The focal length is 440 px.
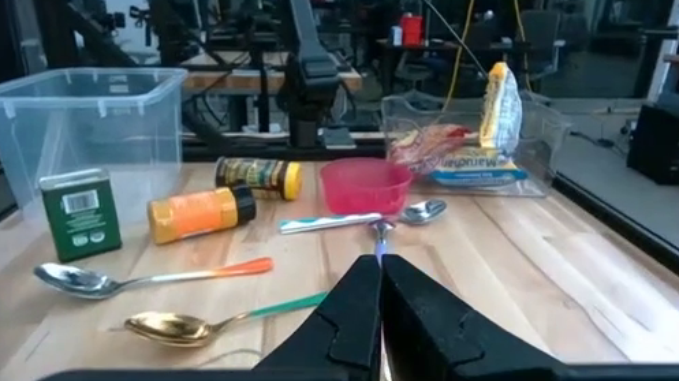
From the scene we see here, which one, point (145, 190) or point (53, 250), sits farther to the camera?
point (145, 190)

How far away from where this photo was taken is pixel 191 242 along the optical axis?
48.4 centimetres

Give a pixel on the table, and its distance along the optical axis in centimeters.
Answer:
(458, 277), 42.8 centimeters

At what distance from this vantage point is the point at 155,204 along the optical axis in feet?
1.541

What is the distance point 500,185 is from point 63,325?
0.540 metres

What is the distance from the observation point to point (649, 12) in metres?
4.697

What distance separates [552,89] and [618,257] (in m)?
5.369

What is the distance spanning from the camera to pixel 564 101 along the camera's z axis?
513.6 cm

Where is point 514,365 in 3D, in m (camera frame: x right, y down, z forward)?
(0.023, 0.023, 0.056)

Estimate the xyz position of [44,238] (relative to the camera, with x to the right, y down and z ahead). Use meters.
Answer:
(-0.323, 0.053, 0.486)

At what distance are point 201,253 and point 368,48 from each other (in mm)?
4796

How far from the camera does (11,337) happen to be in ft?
1.101

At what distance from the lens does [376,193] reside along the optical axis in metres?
0.529

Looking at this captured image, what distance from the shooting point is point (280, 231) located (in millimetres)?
513

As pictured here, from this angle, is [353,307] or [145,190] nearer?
[353,307]

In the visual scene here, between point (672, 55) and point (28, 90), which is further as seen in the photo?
point (672, 55)

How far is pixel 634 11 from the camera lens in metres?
4.730

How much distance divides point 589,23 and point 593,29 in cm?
7.9
